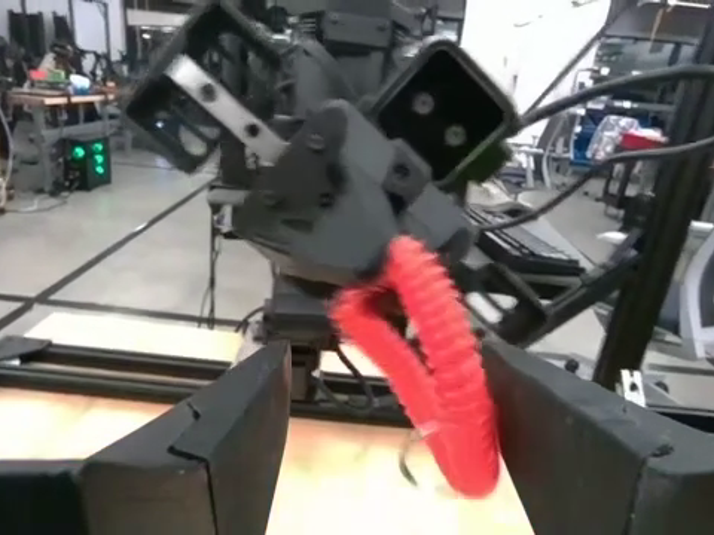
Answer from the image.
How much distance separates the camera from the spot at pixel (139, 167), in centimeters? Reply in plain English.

From the viewpoint of this photo, the spot at pixel (139, 167) is 532.5 centimeters away.

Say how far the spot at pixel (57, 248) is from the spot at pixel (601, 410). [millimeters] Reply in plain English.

The estimated distance from the spot at pixel (601, 410) to the spot at pixel (57, 248) is 3573 millimeters.

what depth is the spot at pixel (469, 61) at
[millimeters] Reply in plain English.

The depth of the spot at pixel (469, 61) is 188 millimeters.

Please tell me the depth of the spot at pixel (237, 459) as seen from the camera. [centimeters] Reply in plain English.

Relative to the camera, the spot at pixel (237, 459) sits at a depth of 6.8 centimeters.

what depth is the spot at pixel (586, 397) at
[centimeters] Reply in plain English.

The spot at pixel (586, 397) appears at a camera distance of 7.6 centimeters.

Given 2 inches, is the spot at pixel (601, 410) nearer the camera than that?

nope

